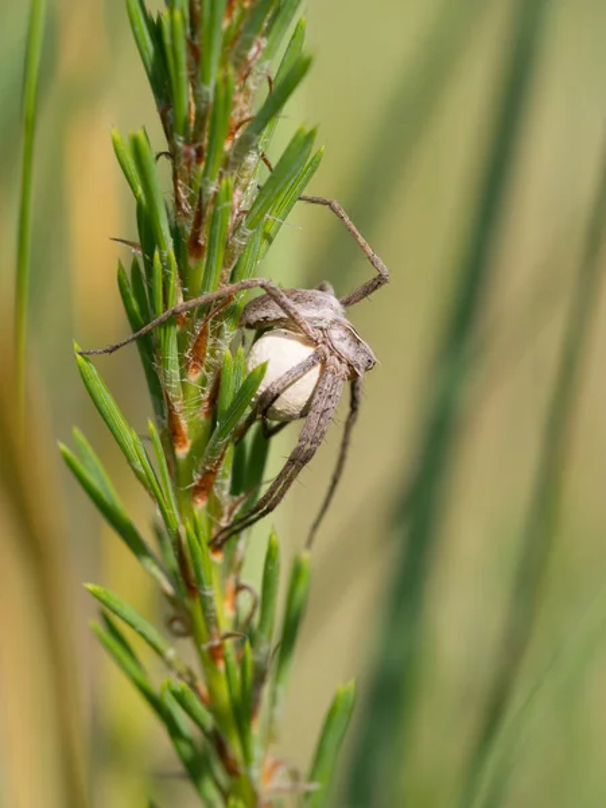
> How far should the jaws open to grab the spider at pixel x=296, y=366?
2.8 cm
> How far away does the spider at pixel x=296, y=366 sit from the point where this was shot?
11.6 cm
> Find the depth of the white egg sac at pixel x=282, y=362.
11.6 cm
